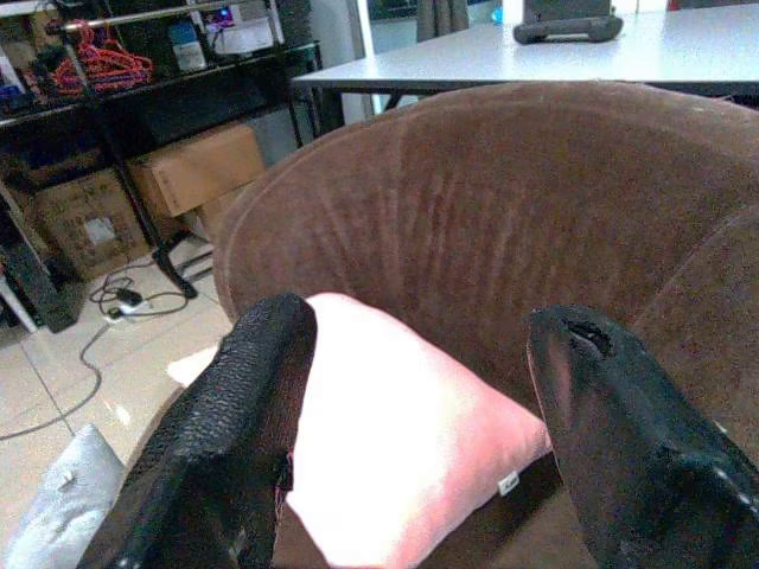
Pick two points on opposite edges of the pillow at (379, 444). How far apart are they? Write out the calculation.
Physical size ≈ 24.3 cm
Edges: (313, 540), (443, 354)
Size in pixels = √((443 − 313)² + (540 − 354)²) = 227 px
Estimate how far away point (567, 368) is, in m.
0.083
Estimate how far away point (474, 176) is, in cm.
61.9
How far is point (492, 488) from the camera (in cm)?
47.8
